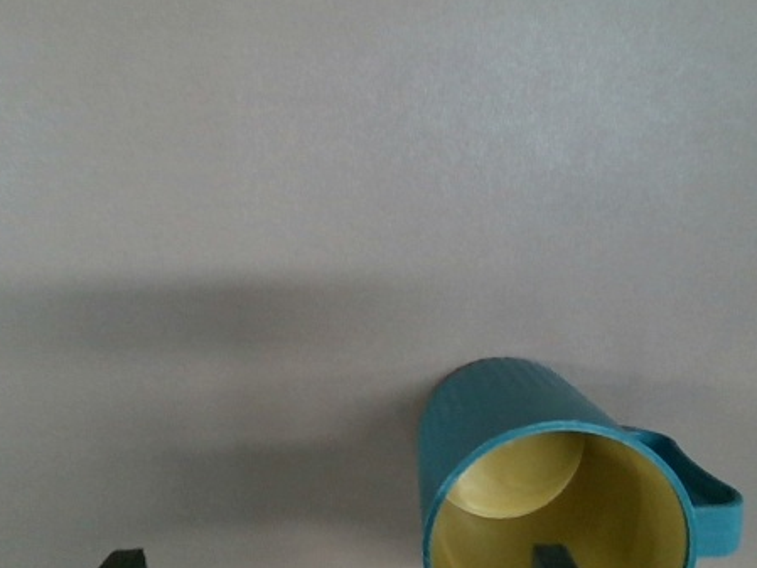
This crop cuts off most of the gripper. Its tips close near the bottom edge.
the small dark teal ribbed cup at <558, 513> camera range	26.6 cm.
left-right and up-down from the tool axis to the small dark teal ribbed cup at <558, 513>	Right by 8.3 cm, then down by 3.1 cm.
